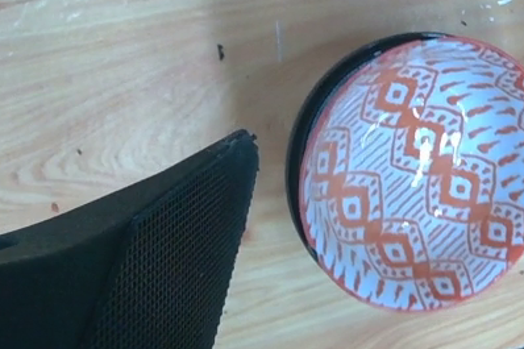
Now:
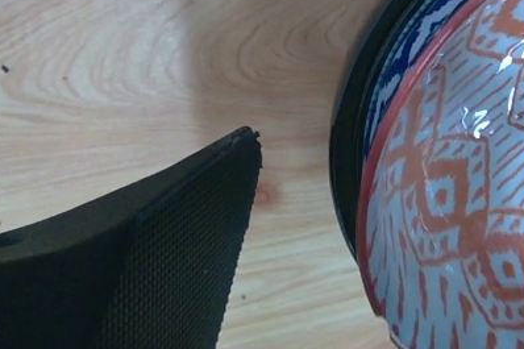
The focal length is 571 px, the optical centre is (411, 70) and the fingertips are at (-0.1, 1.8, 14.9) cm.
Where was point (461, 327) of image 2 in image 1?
[362, 273]
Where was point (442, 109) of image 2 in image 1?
[350, 155]
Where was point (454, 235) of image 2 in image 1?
[361, 231]
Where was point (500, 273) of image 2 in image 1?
[390, 254]
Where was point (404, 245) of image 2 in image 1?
[329, 229]
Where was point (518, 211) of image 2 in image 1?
[401, 220]
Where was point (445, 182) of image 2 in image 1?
[354, 200]
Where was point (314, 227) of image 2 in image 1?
[275, 256]
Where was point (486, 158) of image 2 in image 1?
[379, 187]
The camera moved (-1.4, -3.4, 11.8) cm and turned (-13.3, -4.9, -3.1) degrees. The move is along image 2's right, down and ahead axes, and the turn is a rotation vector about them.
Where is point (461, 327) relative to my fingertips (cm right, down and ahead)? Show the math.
Match in image 1: (362, 273)
Lens distortion: small
With the camera's turn undone = (362, 273) rotated by (13.3, 4.9, 3.1) degrees = (406, 131)
Parallax in y = 131 − 327 = -196 px
Pixels from centre = 131 − 70 = 61 px
Depth = (focal length × move down − pixels from centre × move ahead) ÷ parallax = (571 × (-3.4) − 61 × 11.8) ÷ (-196) = (-1941.4 − 719.8) ÷ (-196) = -2661.2 ÷ (-196) = 13.6 cm
Right of the camera = (x − centre x) × depth ÷ focal length = (461 − 411) × 13.6 ÷ 571 = 1.2 cm
Down from the camera = (y − centre y) × depth ÷ focal length = (327 − 70) × 13.6 ÷ 571 = 6.1 cm
From the fingertips = (right, down, depth) − fingertips = (1.2, 6.1, 13.6) − (-0.1, 1.8, 14.9) = (1.3, 4.3, -1.3) cm
If I closed now, would that point be between the fingertips? maybe
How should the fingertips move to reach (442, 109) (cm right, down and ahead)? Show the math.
Match in image 1: (350, 155)
Lens distortion: small
With the camera's turn undone = (350, 155) rotated by (13.3, 4.9, 3.1) degrees = (399, 20)
Parallax in y = 20 − 109 = -89 px
Pixels from centre = 20 − 70 = -50 px
Depth = (focal length × move down − pixels from centre × move ahead) ÷ parallax = (571 × (-3.4) − (-50) × 11.8) ÷ (-89) = (-1941.4 − (-590)) ÷ (-89) = -1351.4 ÷ (-89) = 15.2 cm
Right of the camera = (x − centre x) × depth ÷ focal length = (442 − 411) × 15.2 ÷ 571 = 0.8 cm
Down from the camera = (y − centre y) × depth ÷ focal length = (109 − 70) × 15.2 ÷ 571 = 1.0 cm
From the fingertips = (right, down, depth) − fingertips = (0.8, 1.0, 15.2) − (-0.1, 1.8, 14.9) = (0.9, -0.8, 0.3) cm
If I closed now, would that point be between the fingertips? maybe
